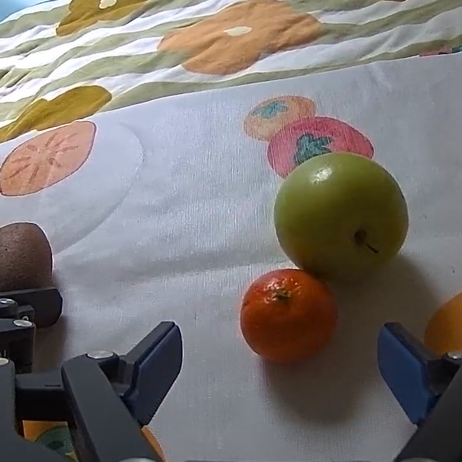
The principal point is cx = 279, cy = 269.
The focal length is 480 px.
Query: What are the camera-frame x, y, z coordinates of the small mandarin, in centimetres? The axes are x right, y down, z forward.
Result: (0.4, 3.4, 17.0)
Query: Find the kiwi in the camera frame (x right, y down, z forward) and report its coordinates in centimetres.
Result: (-12.5, 2.1, 20.0)
Query: What would the coordinates of the green apple be in the camera's reference frame (x right, y down, z forward), in centimetres?
Result: (2.5, 0.2, 18.0)
